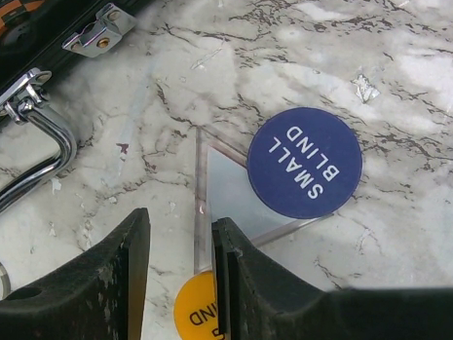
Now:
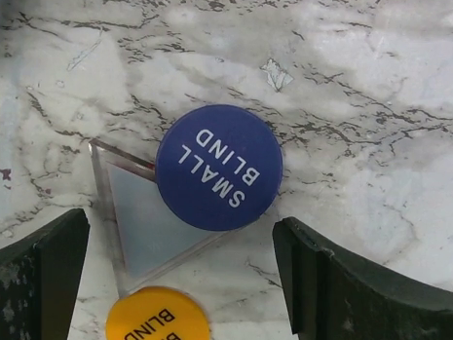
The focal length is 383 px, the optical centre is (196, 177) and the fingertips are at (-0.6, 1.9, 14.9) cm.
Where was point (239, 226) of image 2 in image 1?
[313, 217]
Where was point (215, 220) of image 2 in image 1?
[293, 208]
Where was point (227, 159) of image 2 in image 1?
[311, 154]
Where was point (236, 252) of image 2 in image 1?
[307, 249]
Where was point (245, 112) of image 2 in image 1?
[333, 117]
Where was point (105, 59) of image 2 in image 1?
[222, 63]
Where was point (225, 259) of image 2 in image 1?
[295, 254]
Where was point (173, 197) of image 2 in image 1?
[259, 182]
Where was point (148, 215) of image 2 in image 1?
[234, 197]
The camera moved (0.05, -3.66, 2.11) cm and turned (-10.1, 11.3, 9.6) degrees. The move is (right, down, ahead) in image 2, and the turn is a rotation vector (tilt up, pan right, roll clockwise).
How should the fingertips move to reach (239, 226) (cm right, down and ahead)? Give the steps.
Match in image 1: (313, 217)
Lens distortion: small
Corrected for the turn = (313, 217) rotated by (10.1, -11.3, -9.6) degrees = (234, 136)
Parallax in y = 136 − 226 = -90 px
Pixels from centre = 136 − 177 = -41 px
Depth = (focal length × move down − pixels from centre × move ahead) / parallax = (383 × (-3.66) − (-41) × 2.11) / (-90) = (-1401.78 − (-86.51)) / (-90) = -1315.27 / (-90) = 14.6 cm
Right of the camera = (x − centre x) × depth / focal length = (239 − 196) × 14.6 / 383 = 1.6 cm
Down from the camera = (y − centre y) × depth / focal length = (226 − 177) × 14.6 / 383 = 1.9 cm
From the fingertips = (right, down, depth) − fingertips = (1.6, 1.9, 14.6) − (-0.6, 1.9, 14.9) = (2.2, 0.0, -0.3) cm
Is that point where the fingertips would close? maybe
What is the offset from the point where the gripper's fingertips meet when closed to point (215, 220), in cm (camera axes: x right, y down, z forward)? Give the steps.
Match in image 1: (293, 208)
Lens distortion: small
Corrected for the turn = (293, 208) rotated by (10.1, -11.3, -9.6) degrees = (214, 131)
Parallax in y = 131 − 220 = -89 px
Pixels from centre = 131 − 177 = -46 px
Depth = (focal length × move down − pixels from centre × move ahead) / parallax = (383 × (-3.66) − (-46) × 2.11) / (-89) = (-1401.78 − (-97.06)) / (-89) = -1304.72 / (-89) = 14.7 cm
Right of the camera = (x − centre x) × depth / focal length = (215 − 196) × 14.7 / 383 = 0.7 cm
Down from the camera = (y − centre y) × depth / focal length = (220 − 177) × 14.7 / 383 = 1.7 cm
From the fingertips = (right, down, depth) − fingertips = (0.7, 1.7, 14.7) − (-0.6, 1.9, 14.9) = (1.3, -0.2, -0.2) cm
Is that point where the fingertips would close? yes
